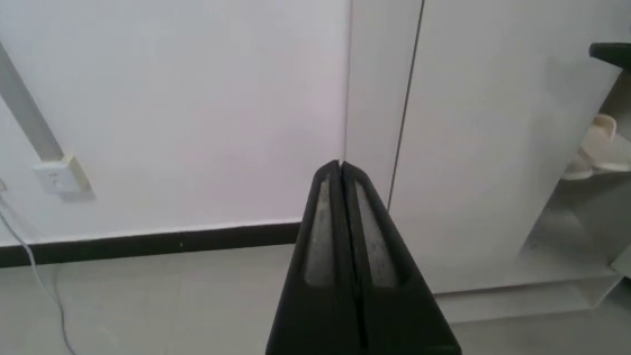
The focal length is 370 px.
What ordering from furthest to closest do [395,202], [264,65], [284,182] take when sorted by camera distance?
1. [284,182]
2. [264,65]
3. [395,202]

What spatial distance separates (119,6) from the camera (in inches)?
19.07

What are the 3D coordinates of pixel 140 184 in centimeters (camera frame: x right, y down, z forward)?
(-31.6, 1.4, 65.3)

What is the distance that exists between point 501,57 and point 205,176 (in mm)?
504

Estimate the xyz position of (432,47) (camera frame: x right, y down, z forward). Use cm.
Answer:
(9.9, -11.0, 31.6)

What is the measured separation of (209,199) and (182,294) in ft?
0.646

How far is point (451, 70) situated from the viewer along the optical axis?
33.2 centimetres

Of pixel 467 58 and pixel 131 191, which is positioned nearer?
pixel 467 58

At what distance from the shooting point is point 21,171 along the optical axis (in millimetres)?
606

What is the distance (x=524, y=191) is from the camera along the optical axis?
0.457m

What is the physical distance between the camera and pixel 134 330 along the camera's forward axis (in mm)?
654

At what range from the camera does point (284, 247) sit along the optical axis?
78.2 cm

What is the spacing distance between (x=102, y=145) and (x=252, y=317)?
400 millimetres

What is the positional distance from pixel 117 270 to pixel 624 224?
0.931m

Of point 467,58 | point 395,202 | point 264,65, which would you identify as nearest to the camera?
point 467,58

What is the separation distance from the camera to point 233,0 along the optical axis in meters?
0.500

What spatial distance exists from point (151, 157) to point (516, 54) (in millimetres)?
551

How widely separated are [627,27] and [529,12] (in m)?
0.104

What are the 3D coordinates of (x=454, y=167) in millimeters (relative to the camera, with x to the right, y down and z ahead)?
(156, -10, 410)

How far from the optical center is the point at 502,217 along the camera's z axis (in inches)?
19.06

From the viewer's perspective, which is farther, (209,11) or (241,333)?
(241,333)

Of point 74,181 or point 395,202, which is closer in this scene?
point 395,202

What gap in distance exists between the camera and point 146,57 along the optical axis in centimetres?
52.6
